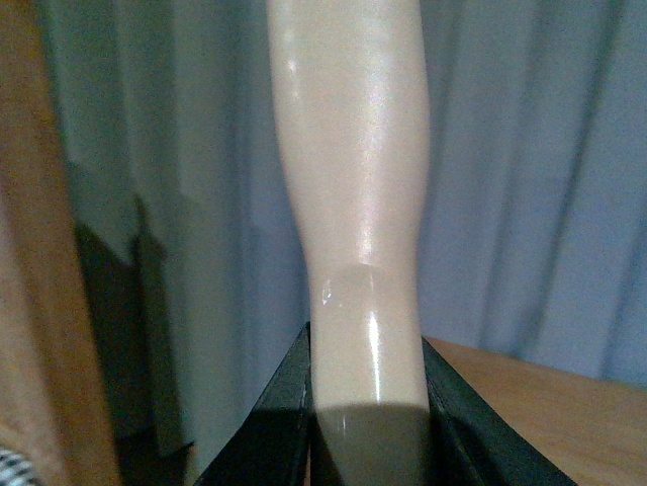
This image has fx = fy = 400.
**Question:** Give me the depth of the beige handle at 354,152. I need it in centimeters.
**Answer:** 8.4 cm

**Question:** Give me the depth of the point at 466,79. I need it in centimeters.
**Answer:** 55.9 cm

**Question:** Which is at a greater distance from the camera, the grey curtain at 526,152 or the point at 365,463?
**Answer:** the grey curtain at 526,152

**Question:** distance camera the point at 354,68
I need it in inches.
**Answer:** 3.4 in

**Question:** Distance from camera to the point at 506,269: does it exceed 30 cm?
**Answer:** yes

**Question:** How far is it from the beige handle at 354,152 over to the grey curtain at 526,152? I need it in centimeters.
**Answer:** 56.9 cm

